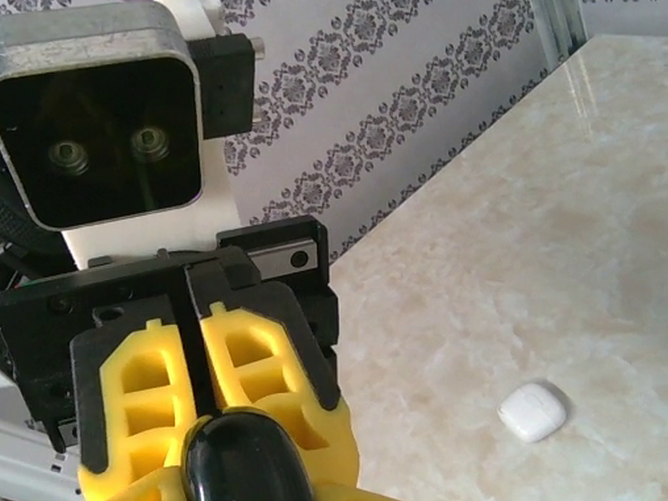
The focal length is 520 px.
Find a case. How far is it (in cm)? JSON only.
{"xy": [533, 410], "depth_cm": 42.3}
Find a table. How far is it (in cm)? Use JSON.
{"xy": [525, 225], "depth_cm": 57.2}
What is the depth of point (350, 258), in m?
0.722
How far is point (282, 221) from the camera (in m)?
0.171
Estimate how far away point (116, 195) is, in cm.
12.4
